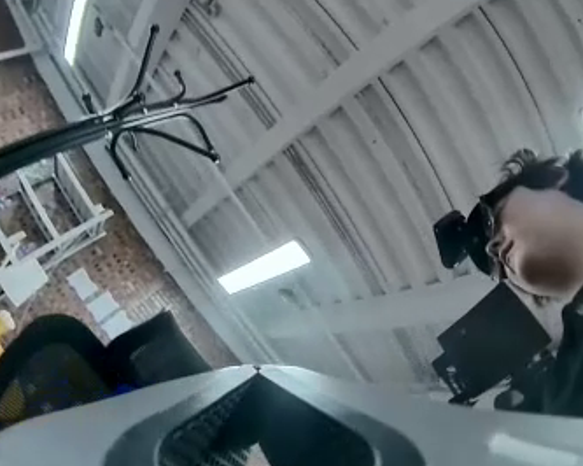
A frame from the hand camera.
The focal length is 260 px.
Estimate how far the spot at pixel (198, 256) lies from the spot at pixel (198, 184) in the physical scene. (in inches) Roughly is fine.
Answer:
approx. 32 in
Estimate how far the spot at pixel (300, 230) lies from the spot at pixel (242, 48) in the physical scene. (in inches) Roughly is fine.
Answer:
approx. 65 in
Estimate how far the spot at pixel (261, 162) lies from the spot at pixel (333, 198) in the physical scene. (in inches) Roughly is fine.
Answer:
approx. 26 in
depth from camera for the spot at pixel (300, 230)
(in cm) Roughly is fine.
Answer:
approx. 245 cm
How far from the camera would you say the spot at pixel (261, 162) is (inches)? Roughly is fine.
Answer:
approx. 77 in
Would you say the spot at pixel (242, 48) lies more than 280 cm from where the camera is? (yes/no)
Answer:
no
